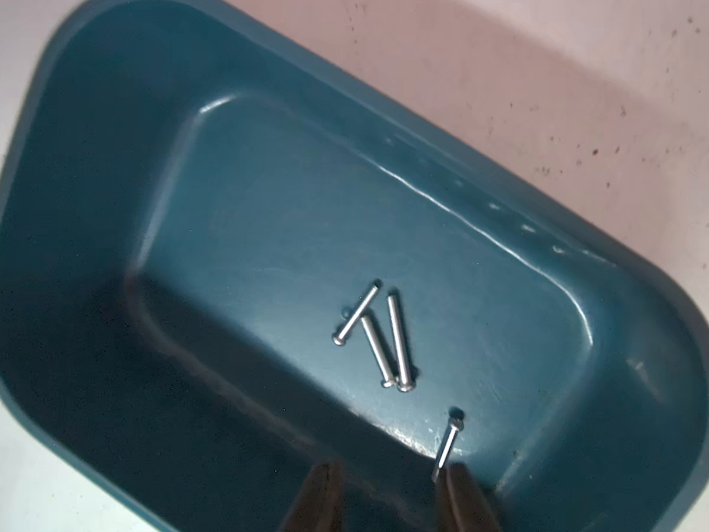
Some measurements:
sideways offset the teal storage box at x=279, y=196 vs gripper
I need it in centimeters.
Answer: left by 6.1 centimeters
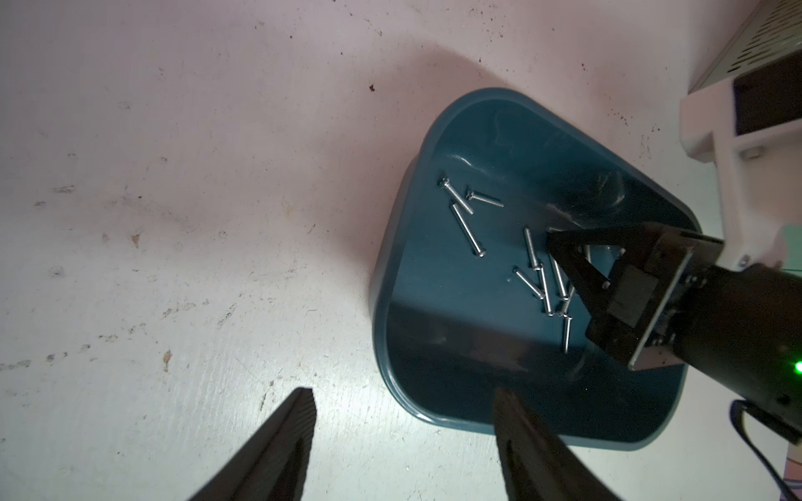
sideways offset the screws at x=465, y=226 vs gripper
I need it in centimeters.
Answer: right by 4.7 centimeters
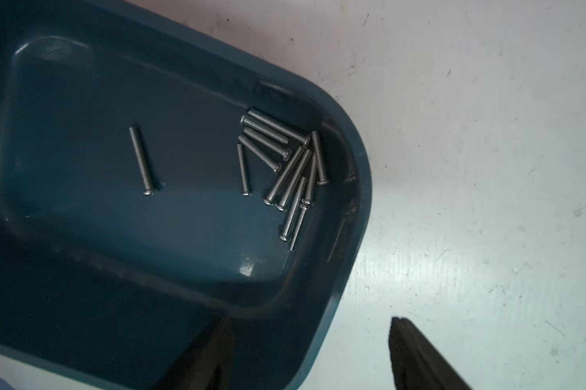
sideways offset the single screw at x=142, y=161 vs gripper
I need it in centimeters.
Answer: left by 11.0 centimeters
